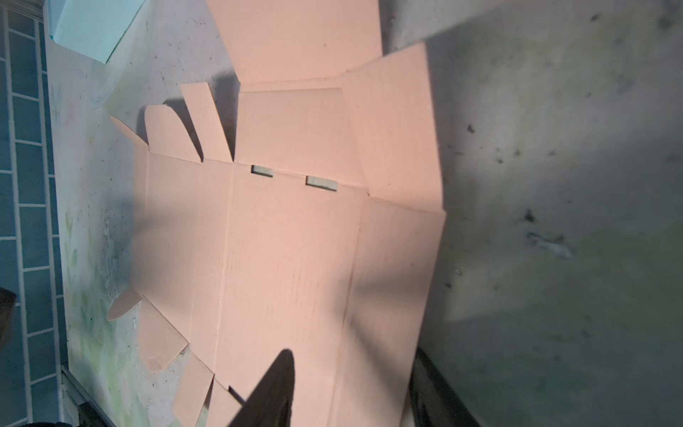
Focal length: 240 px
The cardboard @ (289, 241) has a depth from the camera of 0.127 m.
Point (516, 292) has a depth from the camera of 0.080 m.
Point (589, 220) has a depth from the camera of 0.070 m.
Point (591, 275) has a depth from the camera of 0.070 m.
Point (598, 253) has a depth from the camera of 0.069 m.
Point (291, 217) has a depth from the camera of 0.126 m.
